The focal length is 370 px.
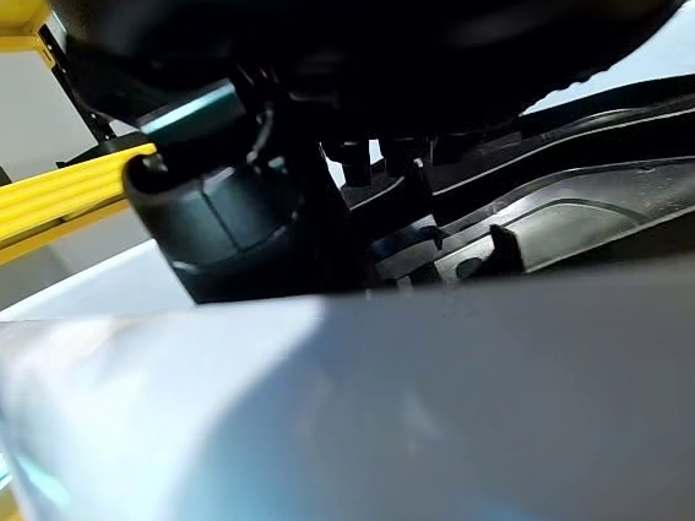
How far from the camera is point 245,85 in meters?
0.066

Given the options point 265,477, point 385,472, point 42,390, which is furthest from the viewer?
point 42,390

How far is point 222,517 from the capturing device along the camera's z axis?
0.235ft

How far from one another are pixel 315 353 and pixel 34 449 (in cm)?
9.3

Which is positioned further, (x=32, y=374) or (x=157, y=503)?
(x=32, y=374)

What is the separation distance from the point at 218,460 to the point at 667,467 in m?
0.090

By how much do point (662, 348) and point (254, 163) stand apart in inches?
3.23

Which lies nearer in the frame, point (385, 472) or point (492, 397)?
point (385, 472)

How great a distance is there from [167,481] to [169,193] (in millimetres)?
58

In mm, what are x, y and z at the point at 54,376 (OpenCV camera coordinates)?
(-75, 30, 99)

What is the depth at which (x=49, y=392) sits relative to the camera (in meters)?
0.100

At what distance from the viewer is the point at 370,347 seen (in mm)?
78

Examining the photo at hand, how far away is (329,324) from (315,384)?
1.3 cm

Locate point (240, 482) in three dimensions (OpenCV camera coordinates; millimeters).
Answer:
(-22, 47, 78)

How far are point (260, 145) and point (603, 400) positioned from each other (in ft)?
0.303

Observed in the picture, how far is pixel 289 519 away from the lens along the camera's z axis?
0.061 m

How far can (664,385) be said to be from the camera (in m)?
0.077

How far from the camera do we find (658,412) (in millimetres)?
76

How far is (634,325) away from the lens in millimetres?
72

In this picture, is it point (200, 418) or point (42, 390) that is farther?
point (42, 390)

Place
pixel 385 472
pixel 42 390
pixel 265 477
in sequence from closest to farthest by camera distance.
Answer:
pixel 385 472, pixel 265 477, pixel 42 390

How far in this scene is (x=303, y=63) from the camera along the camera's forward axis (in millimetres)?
65

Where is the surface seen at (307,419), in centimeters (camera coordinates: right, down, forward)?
(-0.8, 3.2, 7.4)
